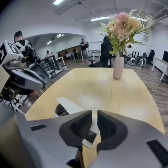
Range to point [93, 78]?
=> Roughly 0.35 m.
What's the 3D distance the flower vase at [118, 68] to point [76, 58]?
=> Roughly 6.20 m.
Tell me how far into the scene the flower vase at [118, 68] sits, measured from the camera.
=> Roughly 0.24 m.
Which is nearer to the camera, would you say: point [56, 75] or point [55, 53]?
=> Point [56, 75].
